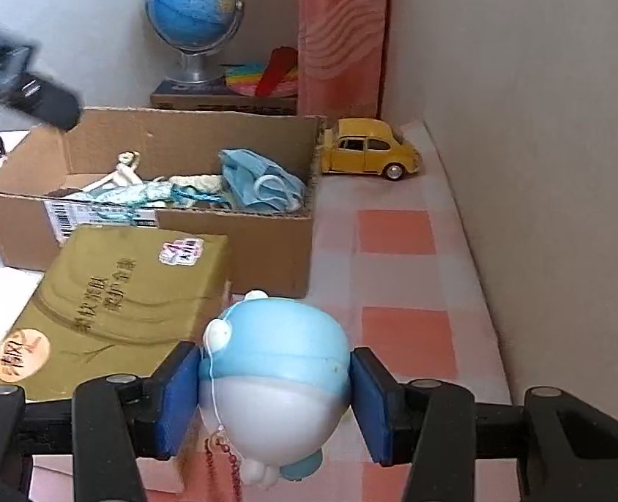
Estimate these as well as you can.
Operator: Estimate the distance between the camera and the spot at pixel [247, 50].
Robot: 127.5 cm.
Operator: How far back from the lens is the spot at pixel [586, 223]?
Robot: 22.8 cm.
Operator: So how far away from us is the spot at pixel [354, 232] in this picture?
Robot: 40.7 cm.
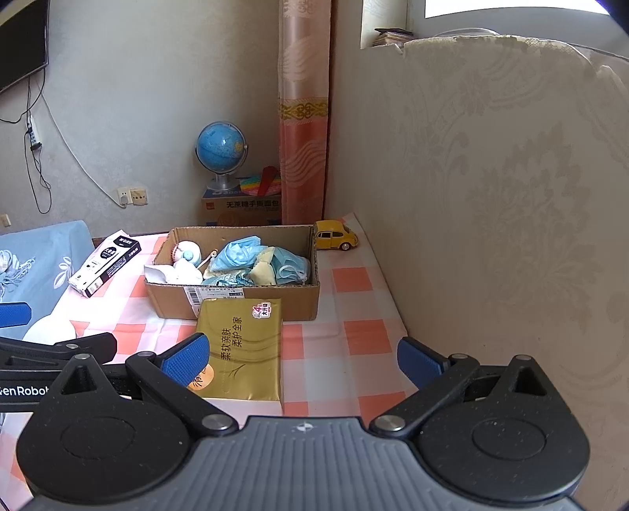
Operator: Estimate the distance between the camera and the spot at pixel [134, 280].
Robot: 44.0 cm.
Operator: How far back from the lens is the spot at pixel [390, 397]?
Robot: 29.6 cm.
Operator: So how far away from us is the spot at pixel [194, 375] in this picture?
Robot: 10.7 cm.
